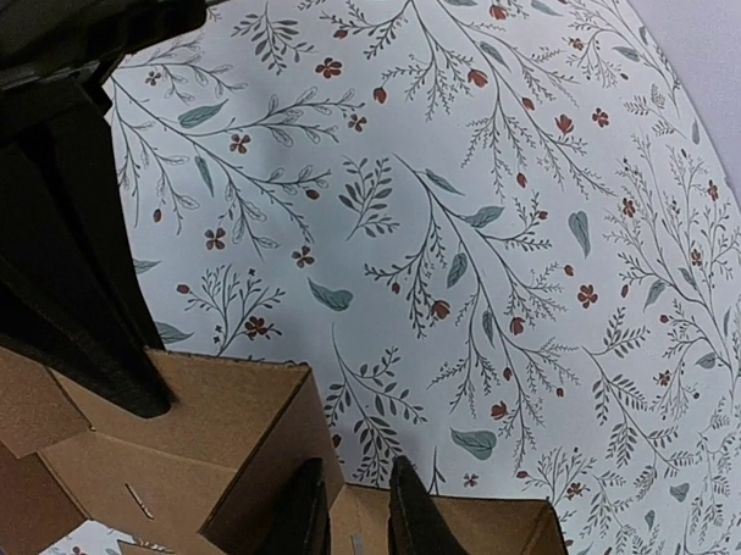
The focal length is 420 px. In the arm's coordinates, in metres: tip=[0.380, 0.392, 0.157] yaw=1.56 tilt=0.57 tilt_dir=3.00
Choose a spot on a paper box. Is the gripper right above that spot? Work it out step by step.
Paper box: pixel (192, 478)
Going straight down, the gripper lands at: (335, 383)
Gap right in the picture ≈ -0.054 m
Gap up in the picture ≈ -0.018 m
Picture right, in the arm's axes = (cos(yaw), sin(yaw)) = (cos(1.56), sin(1.56)) = (0.011, 1.000)
Picture up, in the arm's axes = (-sin(yaw), cos(yaw)) = (-1.000, 0.011)
Move = gap right × picture right + gap up × picture up = -0.054 × (0.011, 1.000) + (-0.018) × (-1.000, 0.011) = (0.017, -0.054) m
New position = tip + move = (0.380, 0.392) + (0.017, -0.054) = (0.397, 0.338) m
Distance to move = √(0.017² + (-0.054)²) = 0.057 m
Lined up (within 0.02 m)? 0.057 ≥ 0.02, so no
